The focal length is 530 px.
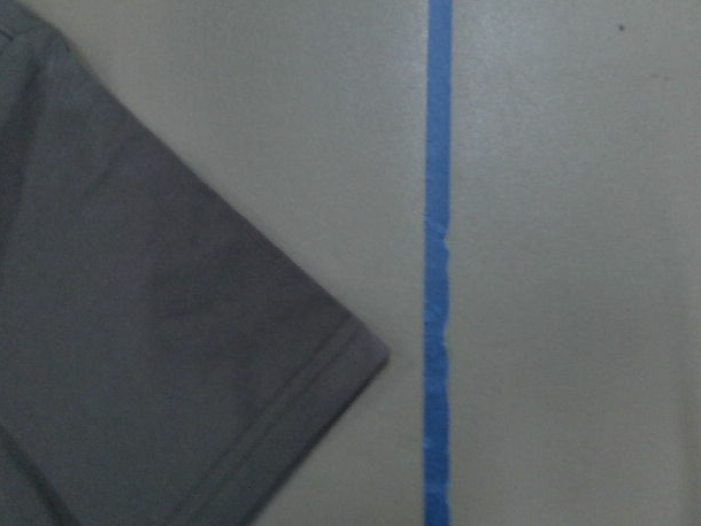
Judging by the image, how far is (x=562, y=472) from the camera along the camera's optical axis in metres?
0.202

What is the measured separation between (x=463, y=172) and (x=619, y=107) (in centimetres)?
7.1

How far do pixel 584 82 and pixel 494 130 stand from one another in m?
0.043

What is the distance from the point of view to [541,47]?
0.225 meters

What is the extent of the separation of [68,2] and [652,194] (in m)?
0.273

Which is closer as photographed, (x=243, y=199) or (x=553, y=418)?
(x=553, y=418)

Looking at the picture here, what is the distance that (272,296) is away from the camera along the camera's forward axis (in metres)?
0.220

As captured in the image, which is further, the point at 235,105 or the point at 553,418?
the point at 235,105

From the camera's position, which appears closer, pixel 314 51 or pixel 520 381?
pixel 520 381

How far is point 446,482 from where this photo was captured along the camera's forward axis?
0.205 meters

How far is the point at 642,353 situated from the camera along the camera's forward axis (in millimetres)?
205

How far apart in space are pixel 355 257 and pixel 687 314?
132mm

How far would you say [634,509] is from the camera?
0.198 metres

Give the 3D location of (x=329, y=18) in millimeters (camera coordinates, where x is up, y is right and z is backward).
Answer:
(109, -9, -235)

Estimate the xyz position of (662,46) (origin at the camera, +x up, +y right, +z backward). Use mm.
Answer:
(92, 132, -221)

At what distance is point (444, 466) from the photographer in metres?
0.206

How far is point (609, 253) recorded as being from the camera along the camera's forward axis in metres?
0.211

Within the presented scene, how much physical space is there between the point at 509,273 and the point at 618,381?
0.191 feet

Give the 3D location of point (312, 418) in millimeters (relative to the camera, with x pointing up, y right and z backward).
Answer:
(-62, -15, -212)

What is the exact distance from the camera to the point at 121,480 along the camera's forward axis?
0.702 ft

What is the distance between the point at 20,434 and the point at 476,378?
0.617 feet
